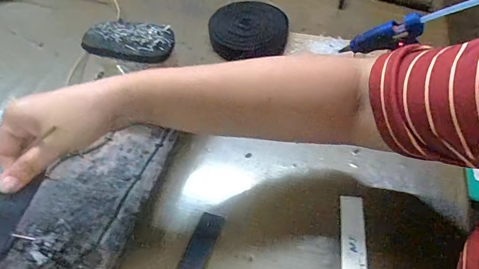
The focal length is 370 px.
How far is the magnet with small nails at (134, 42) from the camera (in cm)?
41.8
